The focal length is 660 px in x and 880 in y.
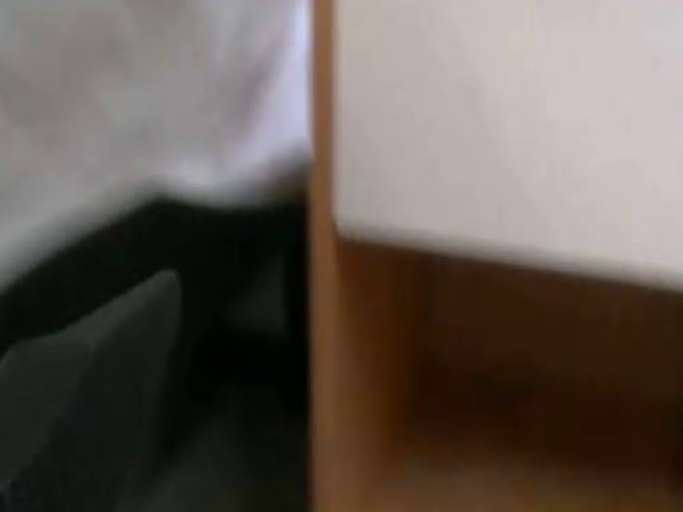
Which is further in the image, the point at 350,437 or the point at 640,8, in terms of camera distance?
the point at 350,437

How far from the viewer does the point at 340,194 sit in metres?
0.35

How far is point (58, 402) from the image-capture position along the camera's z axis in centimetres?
8.9

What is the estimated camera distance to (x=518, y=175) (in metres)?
0.31

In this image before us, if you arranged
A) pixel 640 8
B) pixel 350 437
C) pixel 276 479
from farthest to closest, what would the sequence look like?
pixel 276 479, pixel 350 437, pixel 640 8

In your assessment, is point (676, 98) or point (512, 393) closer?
point (676, 98)

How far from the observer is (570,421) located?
22.46 inches

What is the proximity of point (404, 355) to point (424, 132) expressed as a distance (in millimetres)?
255

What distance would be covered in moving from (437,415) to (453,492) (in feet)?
0.25

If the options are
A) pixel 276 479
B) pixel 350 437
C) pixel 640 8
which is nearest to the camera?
pixel 640 8

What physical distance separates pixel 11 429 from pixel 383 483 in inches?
17.63

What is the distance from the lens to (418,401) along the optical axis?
59.0cm

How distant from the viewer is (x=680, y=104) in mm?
279

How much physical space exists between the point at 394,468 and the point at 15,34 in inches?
15.87

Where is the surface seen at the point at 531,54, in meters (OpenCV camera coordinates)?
(0.086, -0.068, 0.294)

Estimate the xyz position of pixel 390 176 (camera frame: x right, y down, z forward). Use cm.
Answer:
(2.5, -3.0, 33.4)

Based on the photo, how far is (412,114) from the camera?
1.051 feet

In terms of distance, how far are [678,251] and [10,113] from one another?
27.4 centimetres

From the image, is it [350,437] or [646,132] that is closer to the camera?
[646,132]

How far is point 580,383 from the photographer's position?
2.012 feet

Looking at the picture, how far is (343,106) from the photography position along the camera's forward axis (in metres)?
0.33

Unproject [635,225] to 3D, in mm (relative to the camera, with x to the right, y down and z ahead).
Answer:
(139, -11, 302)

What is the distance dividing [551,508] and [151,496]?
1.104 feet
